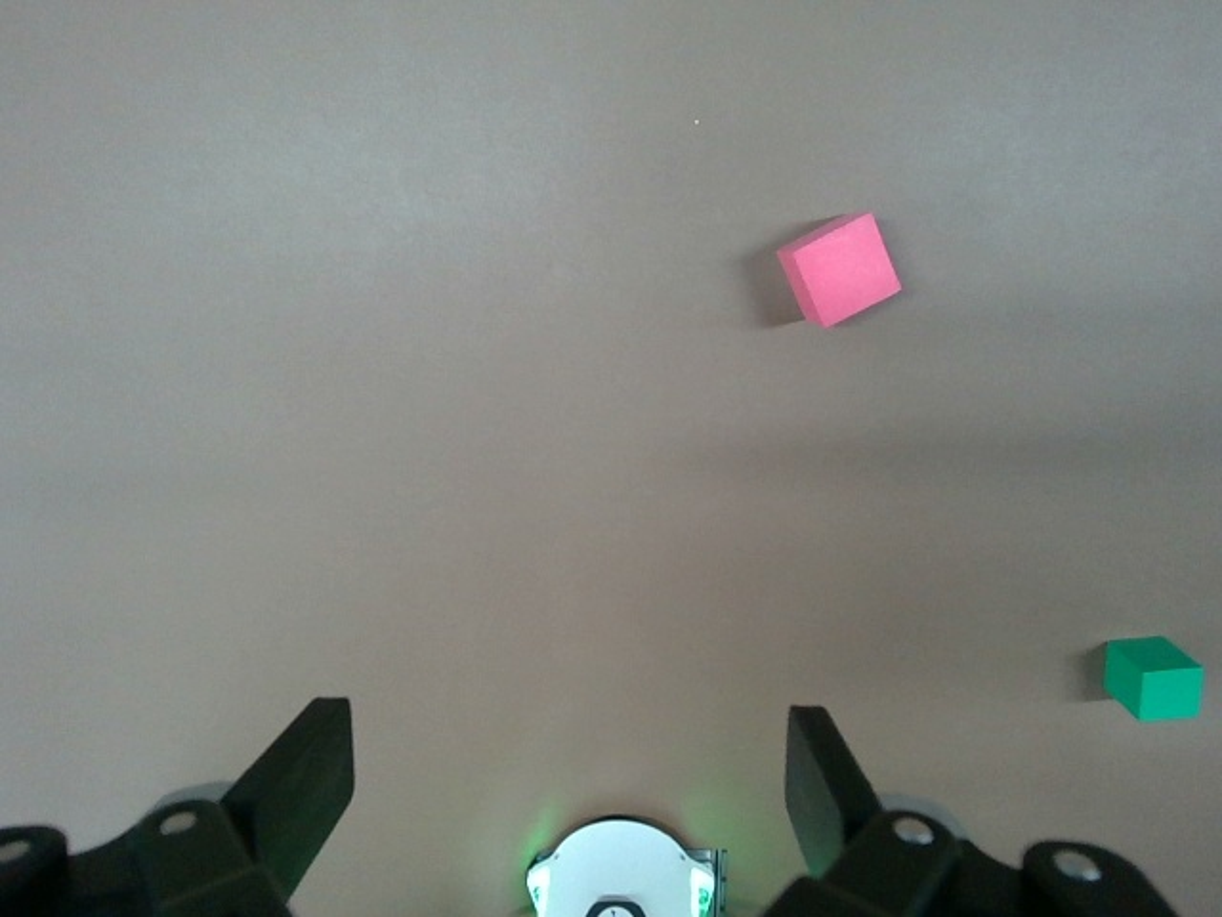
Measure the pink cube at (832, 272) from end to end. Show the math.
True size ~ 6.6 cm
Endpoints: (794, 291), (883, 247)
Apparent size = sqrt((883 - 794)**2 + (291 - 247)**2) = 99 px
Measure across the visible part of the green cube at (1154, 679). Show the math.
True size ~ 7.1 cm
Endpoints: (1154, 637), (1154, 719)
Apparent size = 719 - 637 = 82 px
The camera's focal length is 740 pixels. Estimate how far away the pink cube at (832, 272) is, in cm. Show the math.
Depth = focal length * true size / apparent size = 740 * 6.6 / 99 = 49.3 cm
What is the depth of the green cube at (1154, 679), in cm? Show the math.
Depth = focal length * true size / apparent size = 740 * 7.1 / 82 = 64.1 cm
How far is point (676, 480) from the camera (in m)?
0.62
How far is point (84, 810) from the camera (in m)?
0.75
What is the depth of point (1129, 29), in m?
0.52
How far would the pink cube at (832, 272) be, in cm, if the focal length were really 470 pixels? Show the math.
Depth = focal length * true size / apparent size = 470 * 6.6 / 99 = 31.3 cm
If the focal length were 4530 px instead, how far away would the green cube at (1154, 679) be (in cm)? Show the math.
Depth = focal length * true size / apparent size = 4530 * 7.1 / 82 = 392.2 cm
